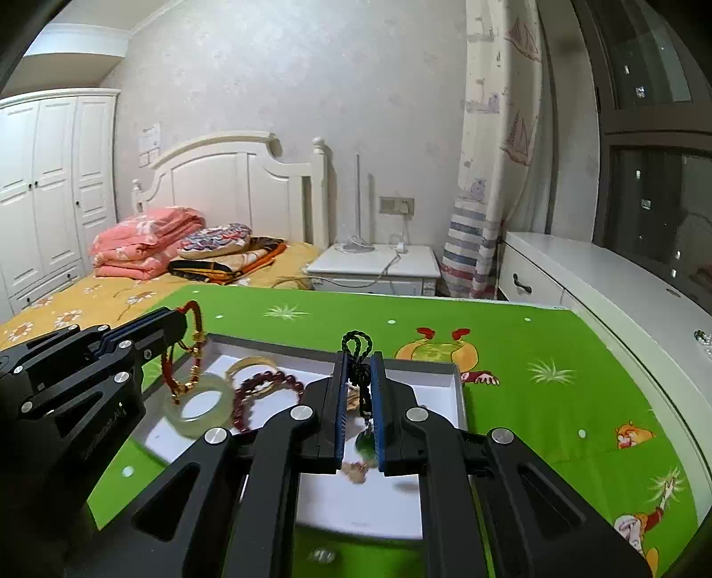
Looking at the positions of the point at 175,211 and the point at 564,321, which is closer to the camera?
the point at 564,321

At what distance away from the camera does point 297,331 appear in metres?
0.369

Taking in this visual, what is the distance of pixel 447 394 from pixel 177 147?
6.218 feet

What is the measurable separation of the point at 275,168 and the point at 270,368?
4.200 ft

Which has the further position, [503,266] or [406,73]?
[406,73]

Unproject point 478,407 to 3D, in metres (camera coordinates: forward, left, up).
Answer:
(0.231, -0.116, -0.109)

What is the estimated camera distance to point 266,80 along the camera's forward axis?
111.8cm

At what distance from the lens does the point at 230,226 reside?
1.204 meters

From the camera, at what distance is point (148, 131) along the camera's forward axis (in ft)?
4.289

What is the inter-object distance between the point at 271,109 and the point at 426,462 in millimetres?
1608

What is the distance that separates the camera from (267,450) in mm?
60

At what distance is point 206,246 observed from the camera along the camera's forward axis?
3.378 feet

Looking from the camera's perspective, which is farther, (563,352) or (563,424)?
(563,352)

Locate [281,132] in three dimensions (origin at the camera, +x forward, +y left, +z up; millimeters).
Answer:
(1235, 407, 854)

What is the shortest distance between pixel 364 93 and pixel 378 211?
24.83 inches

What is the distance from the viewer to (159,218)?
113.9cm

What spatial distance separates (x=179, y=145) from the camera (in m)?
1.267
